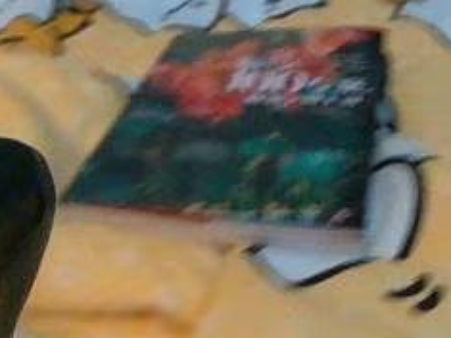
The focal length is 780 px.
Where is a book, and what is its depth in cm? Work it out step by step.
Pixel: (252, 123)
Edge pixels: (123, 109), (379, 131)
Apparent span = sqrt((379 - 123)**2 + (131 - 109)**2) = 257 px
Physical span ~ 14.0 cm
Depth = focal length * physical span / apparent span = 780 * 14.0 / 257 = 42.5 cm
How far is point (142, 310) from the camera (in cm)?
29.9
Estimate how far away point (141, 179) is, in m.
0.372
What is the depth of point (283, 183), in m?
0.362
